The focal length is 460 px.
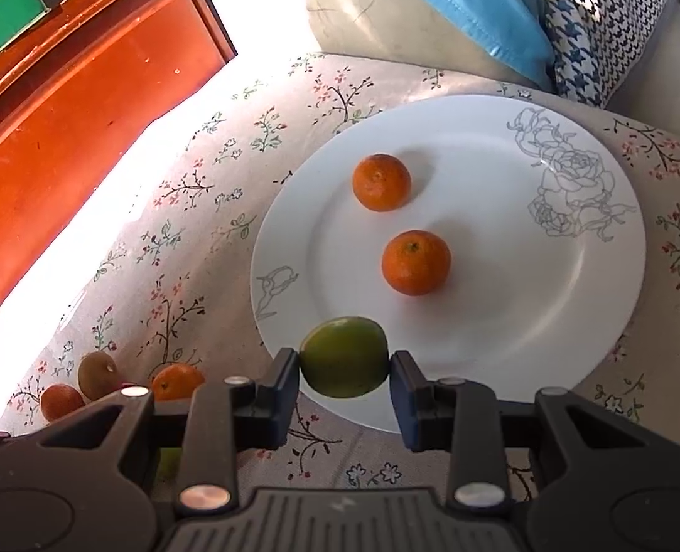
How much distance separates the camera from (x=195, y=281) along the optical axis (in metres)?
0.28

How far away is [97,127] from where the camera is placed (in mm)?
384

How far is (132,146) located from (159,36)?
0.11 m

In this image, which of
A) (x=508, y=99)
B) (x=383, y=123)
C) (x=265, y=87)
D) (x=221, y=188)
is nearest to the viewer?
(x=508, y=99)

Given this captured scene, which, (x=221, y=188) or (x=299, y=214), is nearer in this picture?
(x=299, y=214)

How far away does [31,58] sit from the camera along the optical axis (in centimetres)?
29.4

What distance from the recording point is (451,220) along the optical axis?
0.24 metres

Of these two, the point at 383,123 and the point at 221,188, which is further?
the point at 221,188

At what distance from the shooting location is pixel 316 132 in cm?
32.6

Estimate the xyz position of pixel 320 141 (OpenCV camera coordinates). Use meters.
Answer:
(-0.014, -0.094, 0.319)

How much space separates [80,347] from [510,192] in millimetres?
298

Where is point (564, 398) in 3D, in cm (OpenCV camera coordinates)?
(4.4, 2.4, 8.2)

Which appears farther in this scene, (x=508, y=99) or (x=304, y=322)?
(x=508, y=99)

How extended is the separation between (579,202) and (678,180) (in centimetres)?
6.8

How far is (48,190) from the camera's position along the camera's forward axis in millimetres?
371

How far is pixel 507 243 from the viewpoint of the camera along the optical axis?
0.22 meters

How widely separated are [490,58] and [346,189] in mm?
137

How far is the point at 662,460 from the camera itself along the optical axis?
0.187 feet

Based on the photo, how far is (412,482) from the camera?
181 mm

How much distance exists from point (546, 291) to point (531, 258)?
0.02m

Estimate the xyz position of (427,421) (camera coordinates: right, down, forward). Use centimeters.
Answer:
(1.8, 3.1, 9.5)

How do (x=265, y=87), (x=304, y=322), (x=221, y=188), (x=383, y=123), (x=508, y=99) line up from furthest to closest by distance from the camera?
(x=265, y=87), (x=221, y=188), (x=383, y=123), (x=508, y=99), (x=304, y=322)

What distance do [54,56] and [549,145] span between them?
0.40m
